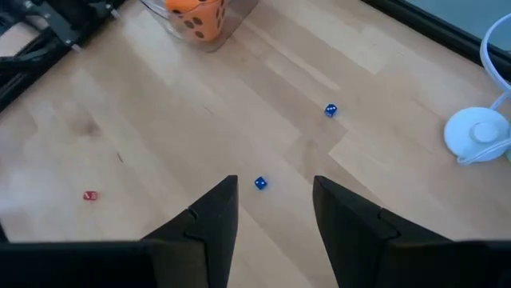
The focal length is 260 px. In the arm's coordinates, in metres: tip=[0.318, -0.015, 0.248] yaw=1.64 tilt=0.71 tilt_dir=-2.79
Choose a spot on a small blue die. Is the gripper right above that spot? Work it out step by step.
Small blue die: pixel (330, 110)
Spot straight below the gripper: (305, 215)
Gap right in the image ≈ 0.044 m
Gap up in the image ≈ 0.147 m
Image right, in the arm's axes = (cos(yaw), sin(yaw)) = (cos(1.64), sin(1.64)) = (-0.069, 0.998)
Image up, in the arm's axes = (-sin(yaw), cos(yaw)) = (-0.998, -0.069)
Move = gap right × image right + gap up × image up = 0.044 × (-0.069, 0.998) + 0.147 × (-0.998, -0.069) = (-0.150, 0.034) m
New position = tip + move = (0.318, -0.015) + (-0.150, 0.034) = (0.168, 0.019) m
Length of the move = √((-0.150)² + 0.034²) = 0.154 m
Lined up (within 0.02 m)? 0.154 ≥ 0.02, so no
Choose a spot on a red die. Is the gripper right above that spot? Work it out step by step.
Red die: pixel (91, 194)
Spot straight below the gripper: (305, 215)
Gap right in the image ≈ -0.346 m
Gap up in the image ≈ 0.033 m
Image right, in the arm's axes = (cos(yaw), sin(yaw)) = (cos(1.64), sin(1.64)) = (-0.069, 0.998)
Image up, in the arm's axes = (-sin(yaw), cos(yaw)) = (-0.998, -0.069)
Move = gap right × image right + gap up × image up = -0.346 × (-0.069, 0.998) + 0.033 × (-0.998, -0.069) = (-0.009, -0.348) m
New position = tip + move = (0.318, -0.015) + (-0.009, -0.348) = (0.309, -0.363) m
Length of the move = √((-0.009)² + (-0.348)²) = 0.348 m
Lined up (within 0.02 m)? 0.348 ≥ 0.02, so no
